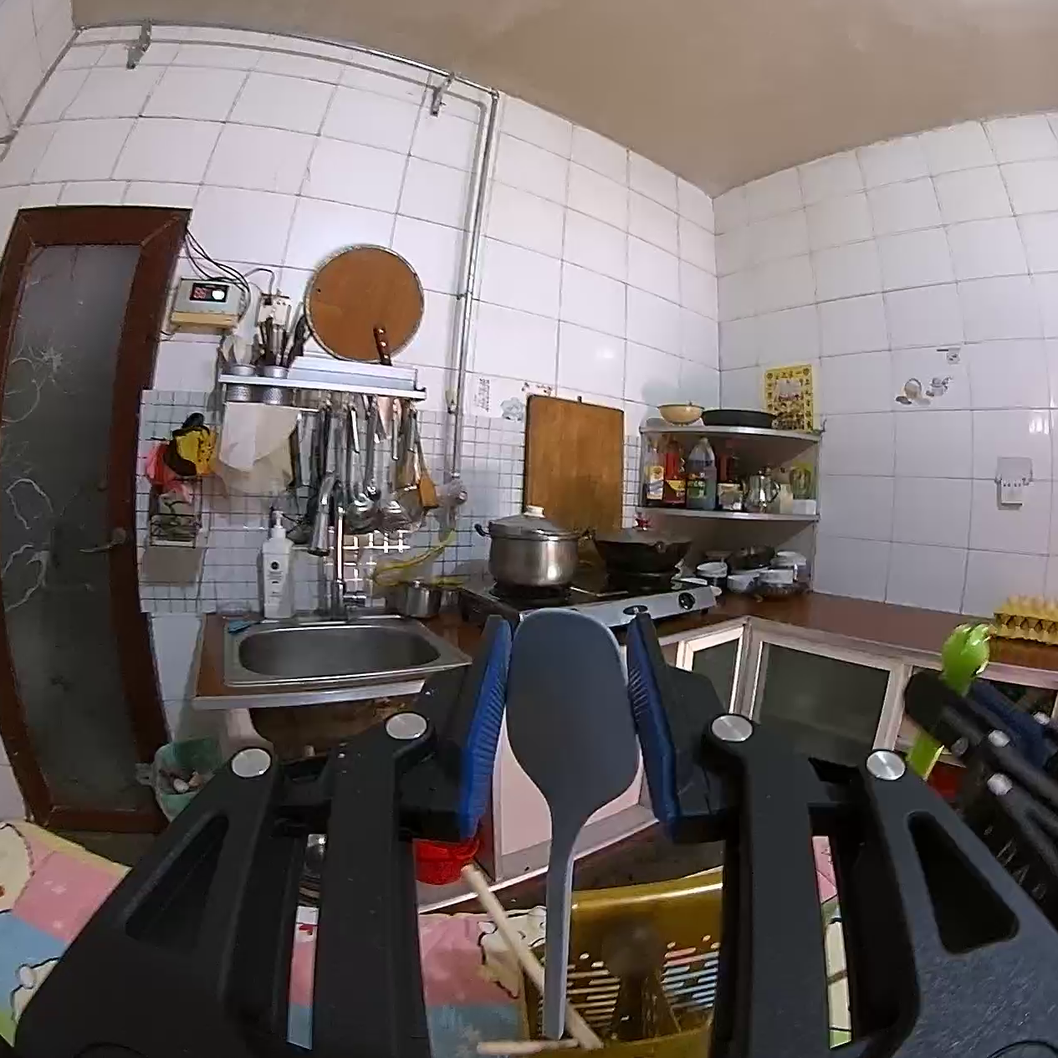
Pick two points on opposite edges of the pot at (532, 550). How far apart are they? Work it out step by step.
True size ≈ 22.5 cm
Opposite edges: (530, 506), (530, 587)
Size in pixels = 587 − 506 = 81 px
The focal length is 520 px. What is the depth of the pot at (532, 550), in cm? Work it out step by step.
Distance from the camera = focal length × true size ÷ size in pixels = 520 × 22.5 ÷ 81 = 144.4 cm
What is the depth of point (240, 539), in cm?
121.7
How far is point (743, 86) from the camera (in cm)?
144.7
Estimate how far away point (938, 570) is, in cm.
154.4
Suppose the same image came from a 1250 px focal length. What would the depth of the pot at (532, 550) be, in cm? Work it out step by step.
Distance from the camera = focal length × true size ÷ size in pixels = 1250 × 22.5 ÷ 81 = 347.2 cm
